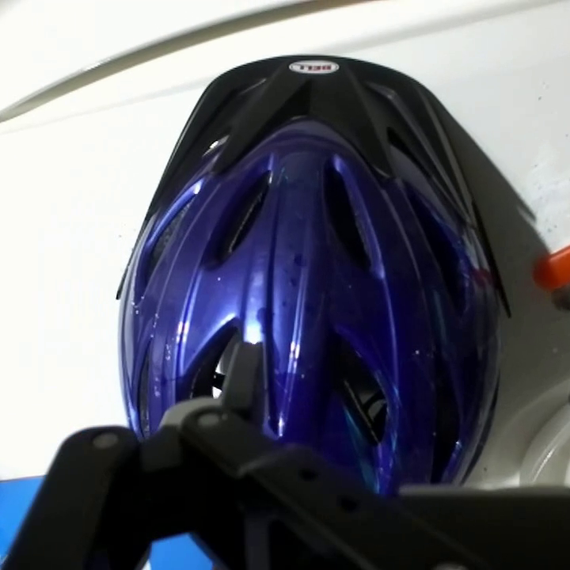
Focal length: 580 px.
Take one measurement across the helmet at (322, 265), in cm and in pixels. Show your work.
Actual size ≈ 18.5 cm
Endpoints: (144, 223), (499, 307)
Size in pixels = sqrt((499 - 144)^2 + (307 - 223)^2) = 365 px
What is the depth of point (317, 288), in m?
0.239
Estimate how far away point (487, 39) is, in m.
0.303
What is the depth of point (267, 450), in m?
0.099
